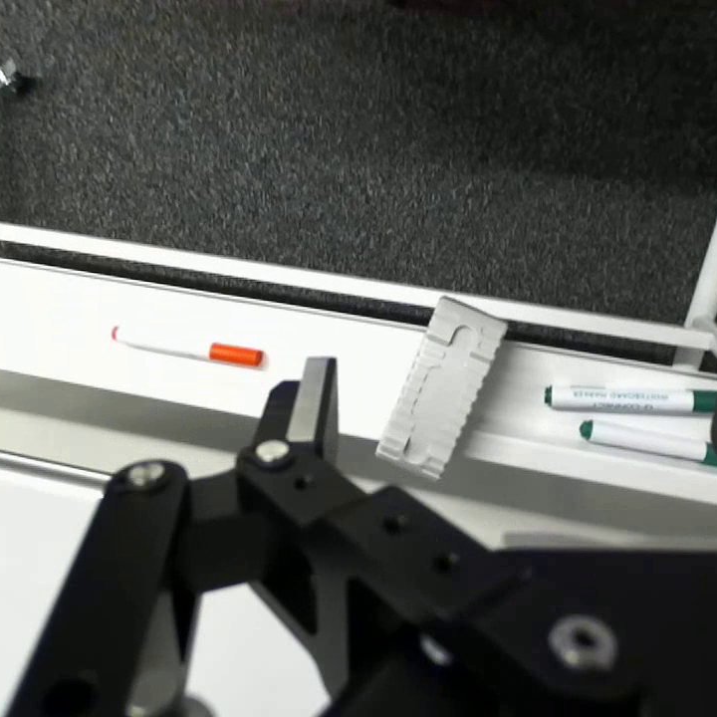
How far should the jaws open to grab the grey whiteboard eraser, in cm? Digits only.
5.1
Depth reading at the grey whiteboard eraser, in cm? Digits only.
49.7
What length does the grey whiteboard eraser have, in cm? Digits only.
13.0
